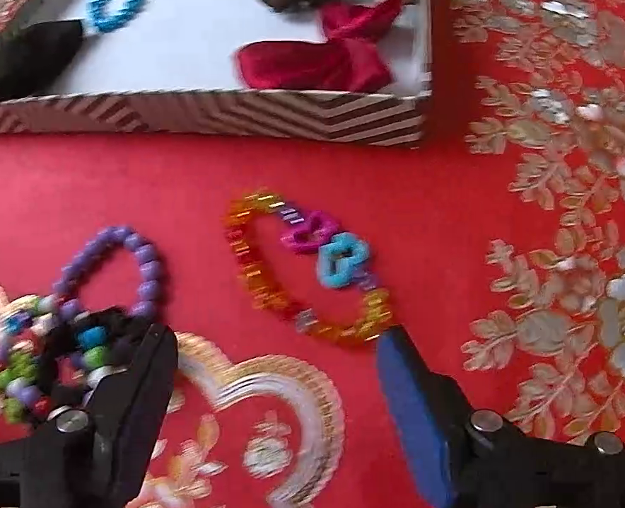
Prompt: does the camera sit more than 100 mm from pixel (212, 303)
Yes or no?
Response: yes

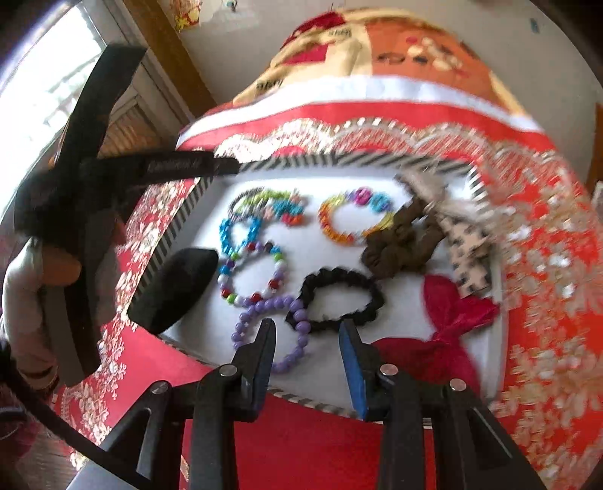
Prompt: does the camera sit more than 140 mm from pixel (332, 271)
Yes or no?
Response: yes

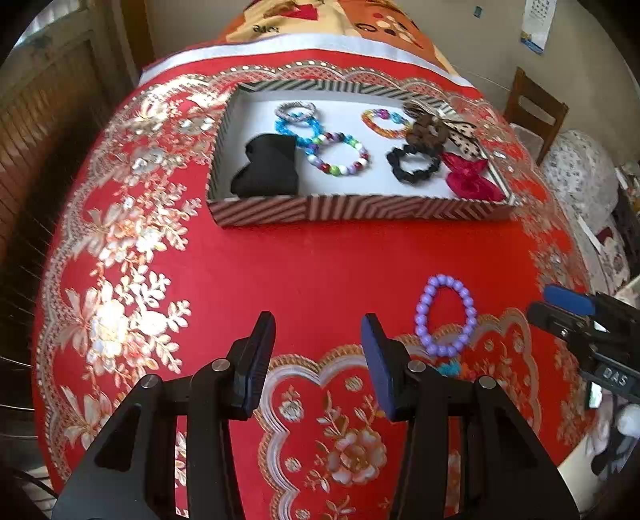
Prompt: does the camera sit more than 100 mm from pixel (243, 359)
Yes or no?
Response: no

